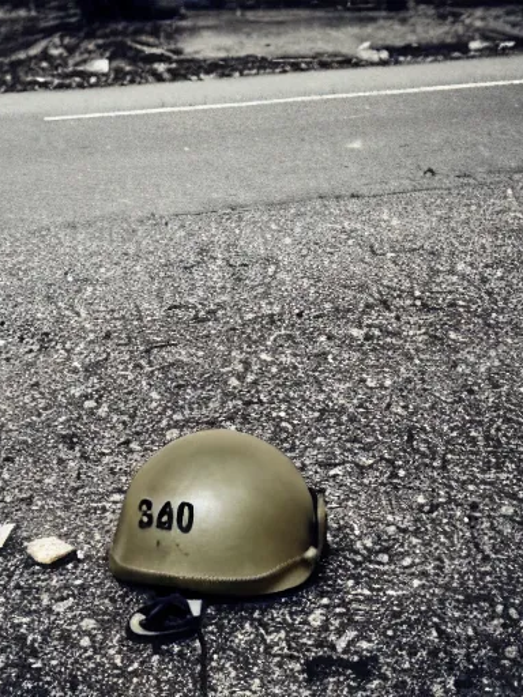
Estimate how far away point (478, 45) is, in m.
10.484
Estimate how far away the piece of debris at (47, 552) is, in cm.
306.8
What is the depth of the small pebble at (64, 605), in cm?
285.7
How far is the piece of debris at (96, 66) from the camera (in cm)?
1006.2
